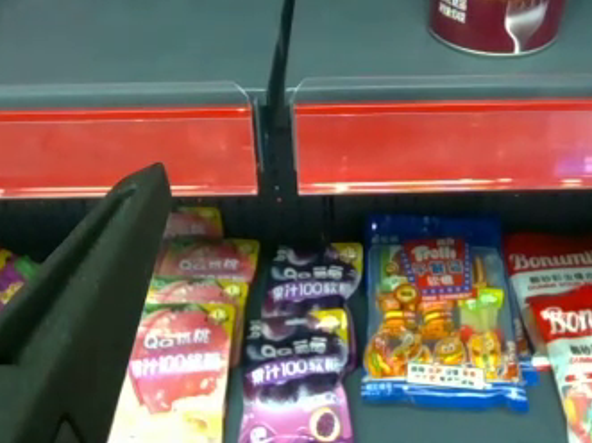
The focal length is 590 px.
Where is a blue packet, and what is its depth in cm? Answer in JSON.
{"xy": [439, 358], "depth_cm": 59.8}
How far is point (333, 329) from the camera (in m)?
0.637
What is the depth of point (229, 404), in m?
0.609
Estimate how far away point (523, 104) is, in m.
0.250
